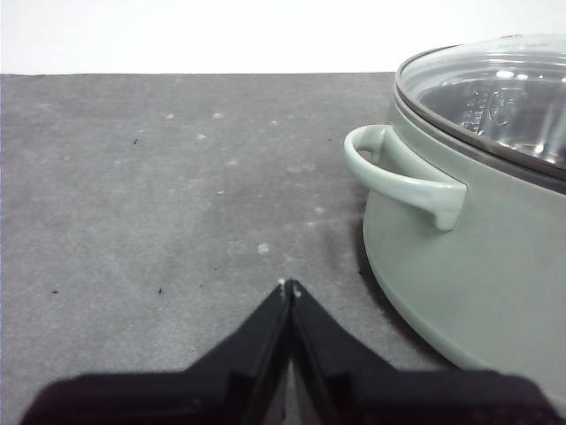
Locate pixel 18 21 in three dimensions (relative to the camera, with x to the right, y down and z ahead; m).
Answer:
(-0.442, -0.311, 0.650)

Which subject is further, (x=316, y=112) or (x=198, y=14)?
(x=198, y=14)

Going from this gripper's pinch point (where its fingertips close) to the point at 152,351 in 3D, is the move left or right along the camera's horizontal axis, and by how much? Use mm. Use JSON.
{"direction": "left", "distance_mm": 82}

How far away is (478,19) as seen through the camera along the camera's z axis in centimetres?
72.2

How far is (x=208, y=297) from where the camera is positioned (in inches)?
10.86

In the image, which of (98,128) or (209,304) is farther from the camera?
(98,128)

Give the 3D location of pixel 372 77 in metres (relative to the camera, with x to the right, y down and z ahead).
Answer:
(0.147, -0.240, 0.713)

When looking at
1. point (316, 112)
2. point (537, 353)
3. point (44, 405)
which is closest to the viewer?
point (44, 405)

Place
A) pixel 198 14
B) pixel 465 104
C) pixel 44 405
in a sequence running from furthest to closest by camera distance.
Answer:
pixel 198 14 > pixel 465 104 > pixel 44 405

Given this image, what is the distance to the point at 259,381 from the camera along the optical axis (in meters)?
0.078

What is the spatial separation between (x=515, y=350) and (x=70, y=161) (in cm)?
43.6

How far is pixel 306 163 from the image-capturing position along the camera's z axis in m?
0.443

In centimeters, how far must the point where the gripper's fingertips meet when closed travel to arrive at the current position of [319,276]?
16.6

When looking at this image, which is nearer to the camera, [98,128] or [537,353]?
[537,353]

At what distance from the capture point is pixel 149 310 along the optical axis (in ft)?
0.871

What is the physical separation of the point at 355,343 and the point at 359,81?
26.32 inches

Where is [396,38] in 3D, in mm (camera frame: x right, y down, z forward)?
(192, -314, 725)

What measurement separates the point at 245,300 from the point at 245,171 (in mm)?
184

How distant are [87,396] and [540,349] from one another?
181 mm

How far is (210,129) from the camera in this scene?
51.2 centimetres

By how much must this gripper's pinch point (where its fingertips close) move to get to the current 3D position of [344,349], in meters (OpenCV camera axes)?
(0.012, 0.002, -0.046)

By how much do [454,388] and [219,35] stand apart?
2.385 feet

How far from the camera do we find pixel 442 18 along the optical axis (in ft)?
2.339

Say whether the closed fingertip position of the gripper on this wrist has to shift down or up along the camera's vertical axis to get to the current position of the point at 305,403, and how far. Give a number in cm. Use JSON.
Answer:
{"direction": "down", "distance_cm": 1.9}

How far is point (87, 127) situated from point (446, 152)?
47.1 centimetres

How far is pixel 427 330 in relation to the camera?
8.69 inches

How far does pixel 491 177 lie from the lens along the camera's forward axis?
16.6cm
